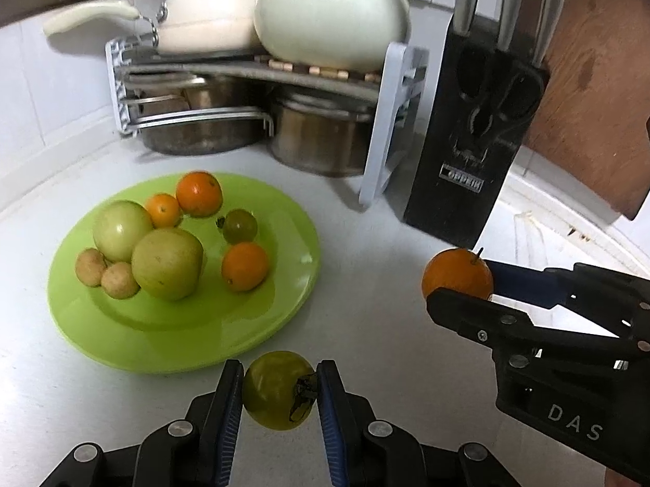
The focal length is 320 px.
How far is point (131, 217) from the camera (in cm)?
21.8
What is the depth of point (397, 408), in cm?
17.9
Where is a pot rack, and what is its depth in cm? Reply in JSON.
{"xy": [393, 117], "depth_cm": 22.8}
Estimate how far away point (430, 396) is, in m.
0.18
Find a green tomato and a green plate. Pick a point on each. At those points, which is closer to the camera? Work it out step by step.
Green tomato: at (278, 390), depth ~ 10.7 cm
Green plate: at (283, 299), depth ~ 21.1 cm
Depths: 10.7 < 21.1
Closer to the camera: green tomato
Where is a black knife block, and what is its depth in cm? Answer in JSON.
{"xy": [473, 143], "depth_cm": 22.0}
